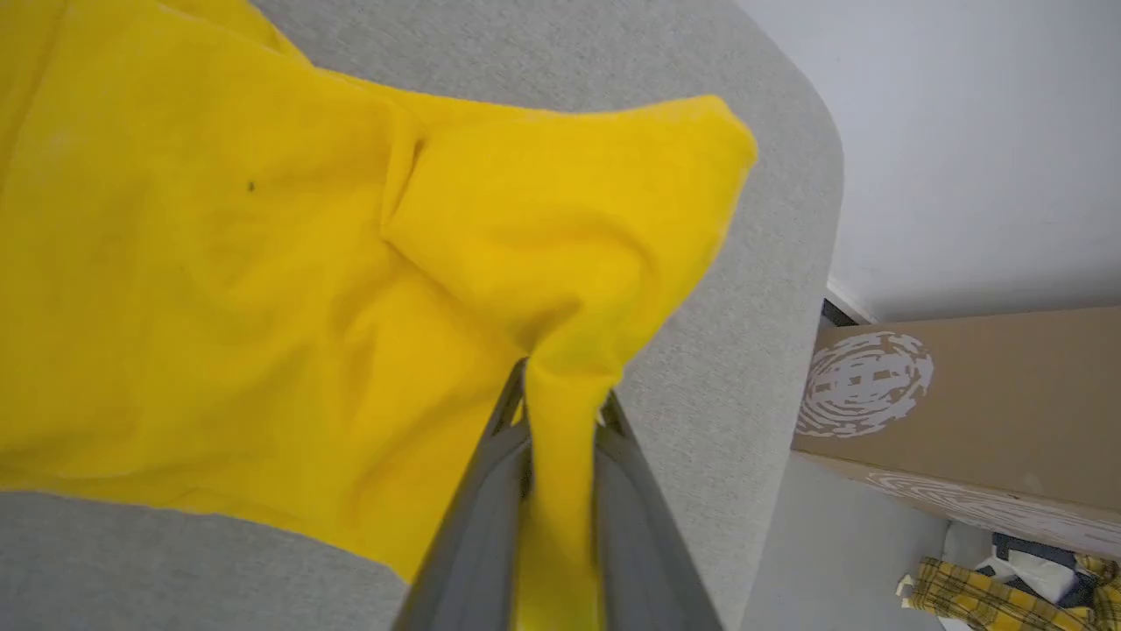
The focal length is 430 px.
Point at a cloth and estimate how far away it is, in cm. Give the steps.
Location: (305, 239)
Edge pixels: (288, 528), (377, 85)
Size in pixels = √((377 − 288)² + (528 − 85)²) = 452 px
Actual size ≈ 14.5 cm
Distance from the camera = focal length × actual size ÷ size in pixels = 430 × 14.5 ÷ 452 = 13.8 cm
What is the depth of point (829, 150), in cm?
31.9
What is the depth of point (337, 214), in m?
0.138
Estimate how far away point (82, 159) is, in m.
0.112
